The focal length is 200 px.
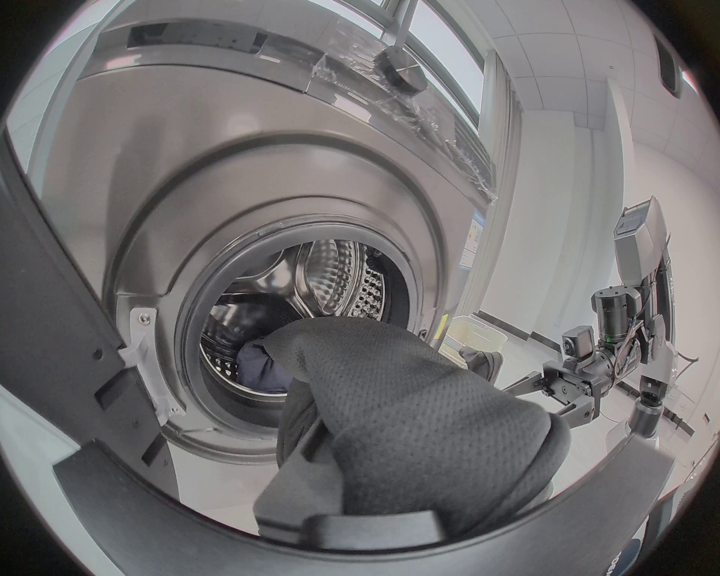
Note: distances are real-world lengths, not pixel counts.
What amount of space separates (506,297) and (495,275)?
306 mm

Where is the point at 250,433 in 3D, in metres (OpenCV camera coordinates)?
(-0.146, 0.195, 0.199)

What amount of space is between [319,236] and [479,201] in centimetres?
29.6

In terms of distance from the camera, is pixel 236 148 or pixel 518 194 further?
pixel 518 194

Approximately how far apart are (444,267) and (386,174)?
183 mm

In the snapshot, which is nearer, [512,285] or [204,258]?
[204,258]

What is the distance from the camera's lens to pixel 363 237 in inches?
7.65

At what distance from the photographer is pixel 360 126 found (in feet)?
0.47

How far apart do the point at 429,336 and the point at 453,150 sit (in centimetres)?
31.5

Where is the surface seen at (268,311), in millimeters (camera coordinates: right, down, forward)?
(-225, 61, 452)

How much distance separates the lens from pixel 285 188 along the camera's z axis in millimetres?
141

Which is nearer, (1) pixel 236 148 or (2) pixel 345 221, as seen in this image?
(1) pixel 236 148

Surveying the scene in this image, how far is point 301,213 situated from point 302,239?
2.2cm

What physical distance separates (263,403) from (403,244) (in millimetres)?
322

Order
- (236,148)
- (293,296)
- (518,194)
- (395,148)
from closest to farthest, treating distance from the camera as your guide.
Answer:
(236,148) < (395,148) < (293,296) < (518,194)

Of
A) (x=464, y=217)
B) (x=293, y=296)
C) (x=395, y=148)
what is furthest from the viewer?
(x=293, y=296)

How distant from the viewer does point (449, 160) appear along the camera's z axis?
21.2cm

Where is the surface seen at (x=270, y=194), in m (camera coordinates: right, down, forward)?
(-0.071, -0.073, 0.136)

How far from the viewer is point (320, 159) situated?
0.14 metres

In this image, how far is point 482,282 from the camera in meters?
1.98

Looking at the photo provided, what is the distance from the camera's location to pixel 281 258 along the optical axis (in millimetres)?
423

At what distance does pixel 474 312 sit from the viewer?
219.6cm

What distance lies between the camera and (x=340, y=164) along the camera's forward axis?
0.511 feet
